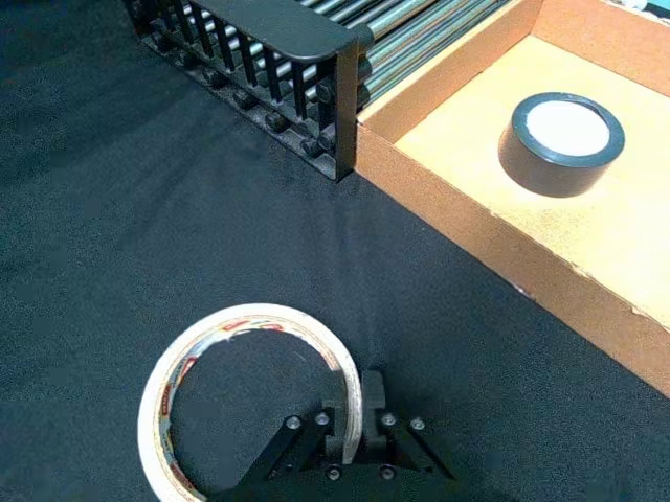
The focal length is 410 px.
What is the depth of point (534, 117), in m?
0.231
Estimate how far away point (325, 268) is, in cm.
21.4
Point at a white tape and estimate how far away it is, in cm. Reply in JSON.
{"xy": [233, 321], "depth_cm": 19.1}
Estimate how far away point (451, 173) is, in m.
0.244
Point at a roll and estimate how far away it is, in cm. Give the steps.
Pixel: (561, 140)
Edges: (538, 193), (584, 97)
Apparent size = sqrt((584 - 538)^2 + (193 - 97)^2) = 106 px
Actual size: about 6.2 cm
Distance = focal length * actual size / apparent size = 410 * 6.2 / 106 = 24.0 cm
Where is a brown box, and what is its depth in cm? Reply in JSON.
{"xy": [587, 255], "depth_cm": 21.3}
